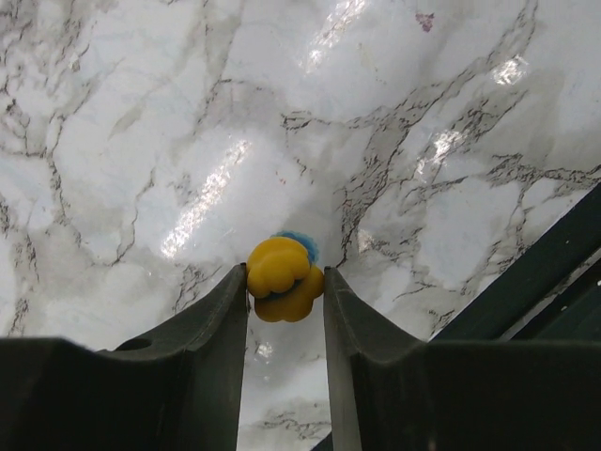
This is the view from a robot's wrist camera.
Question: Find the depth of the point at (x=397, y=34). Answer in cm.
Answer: ~15.7 centimetres

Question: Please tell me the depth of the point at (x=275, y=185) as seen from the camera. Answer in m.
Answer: ~0.174 metres

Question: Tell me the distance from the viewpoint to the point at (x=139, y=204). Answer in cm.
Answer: ~17.8 centimetres

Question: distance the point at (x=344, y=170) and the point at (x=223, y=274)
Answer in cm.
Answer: ~7.9 centimetres

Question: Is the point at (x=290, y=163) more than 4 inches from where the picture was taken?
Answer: Yes

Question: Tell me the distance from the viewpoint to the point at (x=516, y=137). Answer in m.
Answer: ~0.164 metres

